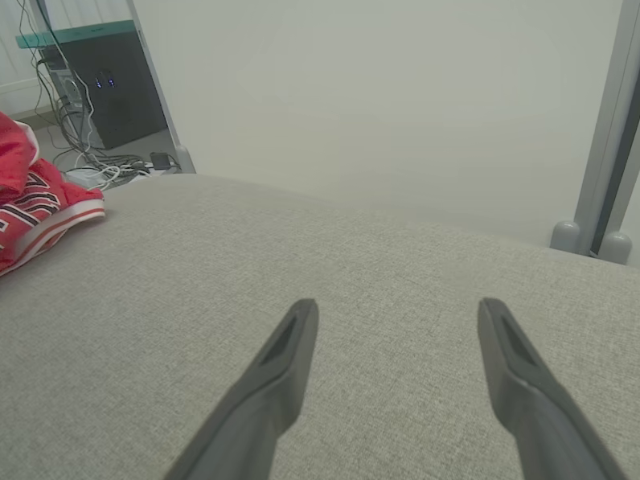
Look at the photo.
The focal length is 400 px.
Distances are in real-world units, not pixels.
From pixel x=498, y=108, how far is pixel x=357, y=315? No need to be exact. My estimate is 46 centimetres.
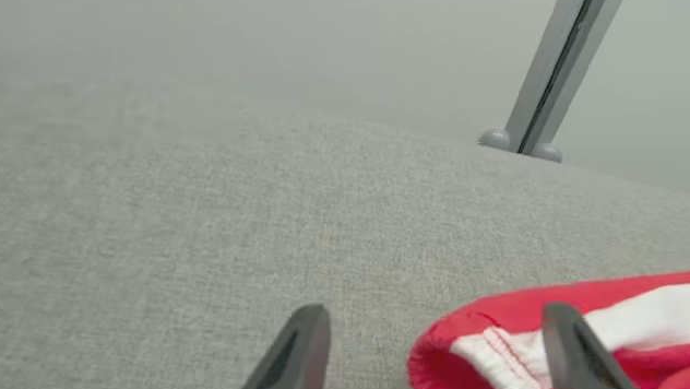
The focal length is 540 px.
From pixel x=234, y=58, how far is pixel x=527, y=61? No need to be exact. My estimate is 33 centimetres.
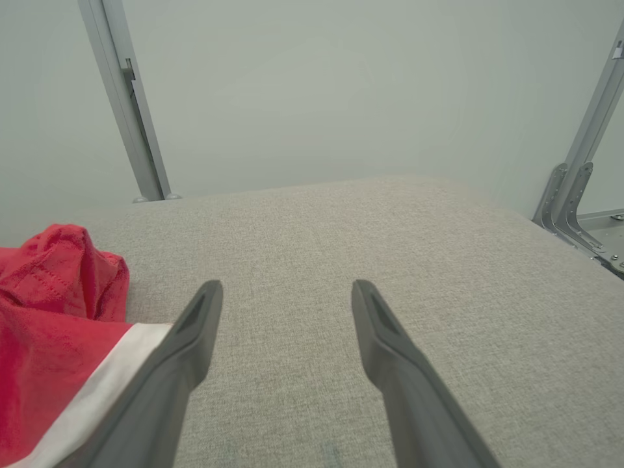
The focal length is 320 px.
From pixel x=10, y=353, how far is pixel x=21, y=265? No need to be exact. My estimate is 4 centimetres.
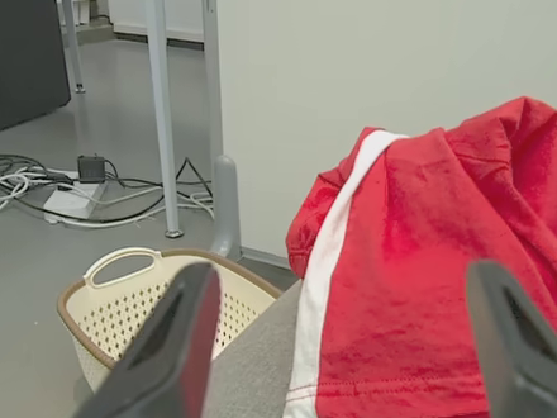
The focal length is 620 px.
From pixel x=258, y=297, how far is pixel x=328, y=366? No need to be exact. My estimate is 59 centimetres.
